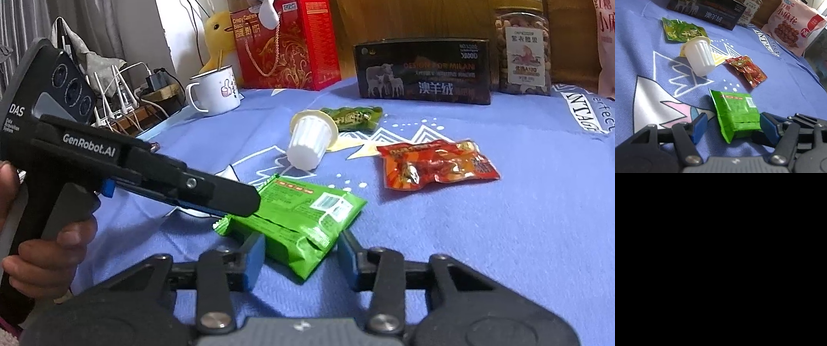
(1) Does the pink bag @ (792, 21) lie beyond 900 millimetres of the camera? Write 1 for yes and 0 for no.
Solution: 0
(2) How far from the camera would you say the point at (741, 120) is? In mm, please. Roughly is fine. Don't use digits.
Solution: one hundred sixty-six millimetres
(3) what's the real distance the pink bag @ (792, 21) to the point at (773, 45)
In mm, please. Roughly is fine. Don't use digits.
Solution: one hundred fifty-seven millimetres
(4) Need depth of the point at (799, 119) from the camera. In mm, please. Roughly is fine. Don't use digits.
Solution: one hundred ninety-six millimetres
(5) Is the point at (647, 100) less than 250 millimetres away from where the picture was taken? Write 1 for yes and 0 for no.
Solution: 1
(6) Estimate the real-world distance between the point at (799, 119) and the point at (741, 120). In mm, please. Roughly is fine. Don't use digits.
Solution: one hundred millimetres
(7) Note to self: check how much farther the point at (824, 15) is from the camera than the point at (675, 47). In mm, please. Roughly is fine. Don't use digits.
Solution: three hundred eighty-one millimetres
